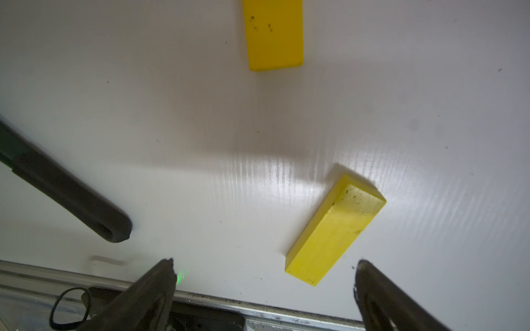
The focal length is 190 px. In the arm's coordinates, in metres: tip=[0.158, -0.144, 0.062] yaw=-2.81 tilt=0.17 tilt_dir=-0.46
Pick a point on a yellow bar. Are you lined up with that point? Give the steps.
Yellow bar: pixel (352, 203)
Going straight down, the gripper lands at: (273, 206)
Gap right in the picture ≈ 0.053 m
Gap up in the picture ≈ 0.016 m
Picture right, in the arm's axes = (cos(yaw), sin(yaw)) = (cos(-2.81), sin(-2.81)) = (-0.946, -0.326)
Picture up, in the arm's axes = (-sin(yaw), cos(yaw)) = (0.326, -0.946)
Move = gap right * picture right + gap up * picture up = 0.053 * (-0.946, -0.326) + 0.016 * (0.326, -0.946) = (-0.045, -0.032) m
New position = tip + move = (0.158, -0.144) + (-0.045, -0.032) = (0.113, -0.176) m
Distance to move = sqrt((-0.045)^2 + (-0.032)^2) = 0.055 m
Lined up (within 0.02 m)? 0.055 >= 0.02, so no
